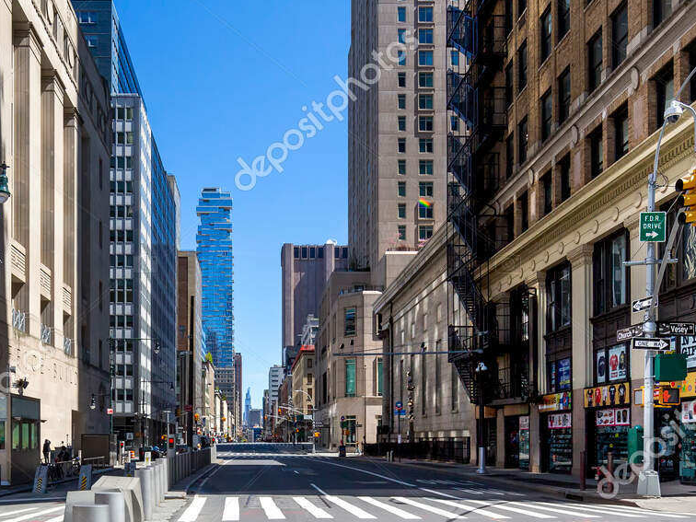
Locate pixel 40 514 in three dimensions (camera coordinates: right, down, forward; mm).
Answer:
(-6636, 5477, 24367)

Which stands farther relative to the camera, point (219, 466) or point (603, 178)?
point (219, 466)

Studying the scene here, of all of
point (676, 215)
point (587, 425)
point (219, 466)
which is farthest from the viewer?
point (219, 466)

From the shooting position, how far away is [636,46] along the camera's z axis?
131ft

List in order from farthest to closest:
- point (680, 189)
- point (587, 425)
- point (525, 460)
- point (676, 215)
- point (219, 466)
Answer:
point (219, 466) → point (525, 460) → point (587, 425) → point (676, 215) → point (680, 189)

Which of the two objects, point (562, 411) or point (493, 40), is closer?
point (562, 411)

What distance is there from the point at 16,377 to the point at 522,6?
33.4m

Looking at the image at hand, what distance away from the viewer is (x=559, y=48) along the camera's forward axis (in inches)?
1991

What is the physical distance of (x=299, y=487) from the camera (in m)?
38.3

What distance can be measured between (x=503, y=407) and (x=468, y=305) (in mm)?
8201

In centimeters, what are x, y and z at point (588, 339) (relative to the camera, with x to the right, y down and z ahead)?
(942, 307, 4615)

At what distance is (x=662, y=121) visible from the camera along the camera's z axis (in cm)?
3771

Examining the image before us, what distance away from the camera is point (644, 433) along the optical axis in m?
32.7

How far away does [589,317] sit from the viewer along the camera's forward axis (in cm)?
4571

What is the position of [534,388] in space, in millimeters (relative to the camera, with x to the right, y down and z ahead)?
(8601, 5937, 54299)

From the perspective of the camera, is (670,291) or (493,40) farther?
(493,40)

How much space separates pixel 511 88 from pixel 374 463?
1162 inches

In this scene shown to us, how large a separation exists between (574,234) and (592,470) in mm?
9464

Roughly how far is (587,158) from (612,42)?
4.92 m

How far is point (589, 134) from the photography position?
46.0 m

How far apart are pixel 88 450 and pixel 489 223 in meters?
25.5

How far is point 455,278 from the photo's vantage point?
227ft

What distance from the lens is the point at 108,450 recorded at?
64.9 m
